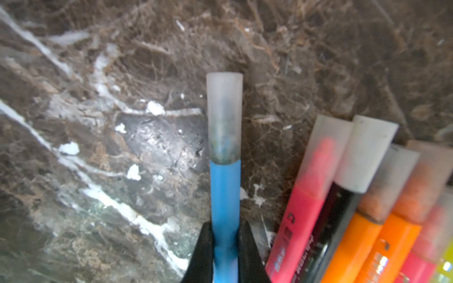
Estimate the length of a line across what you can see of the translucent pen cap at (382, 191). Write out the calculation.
Real span ≈ 3.5 cm
Edge pixels: (370, 217), (405, 148)
Apparent span = √((405 − 370)² + (217 − 148)²) = 77 px
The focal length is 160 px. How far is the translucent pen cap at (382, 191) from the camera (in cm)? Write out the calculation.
Distance from the camera = focal length × real span ÷ apparent span = 160 × 3.5 ÷ 77 = 7.3 cm
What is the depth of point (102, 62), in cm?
7.8
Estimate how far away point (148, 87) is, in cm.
8.0
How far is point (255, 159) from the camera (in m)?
0.087
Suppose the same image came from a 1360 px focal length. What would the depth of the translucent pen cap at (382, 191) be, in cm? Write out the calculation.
Distance from the camera = focal length × real span ÷ apparent span = 1360 × 3.5 ÷ 77 = 61.8 cm
